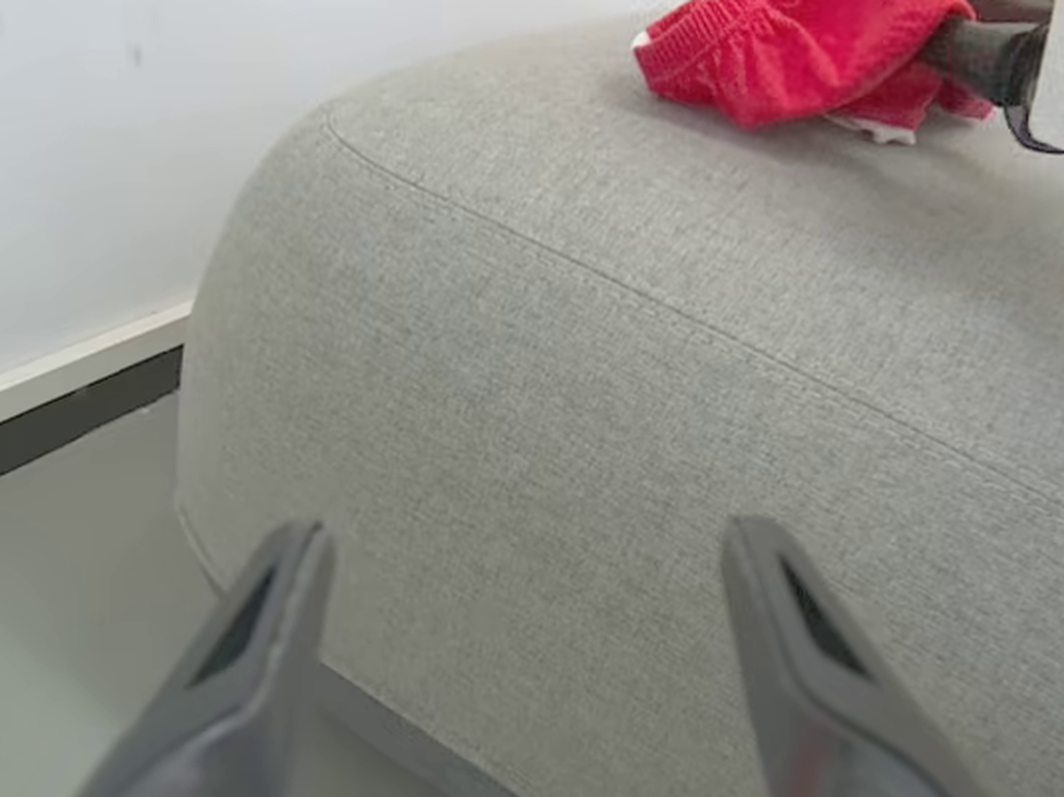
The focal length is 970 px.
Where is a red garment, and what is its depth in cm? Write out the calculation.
Position in the image: (788, 46)
Edges: (669, 13), (969, 13)
Apparent size = 969 - 669 = 300 px
Physical size ≈ 11.4 cm
Distance = focal length × physical size / apparent size = 970 × 11.4 / 300 = 36.9 cm
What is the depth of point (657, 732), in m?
0.358
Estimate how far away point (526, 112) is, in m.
0.382
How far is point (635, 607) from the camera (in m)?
0.341
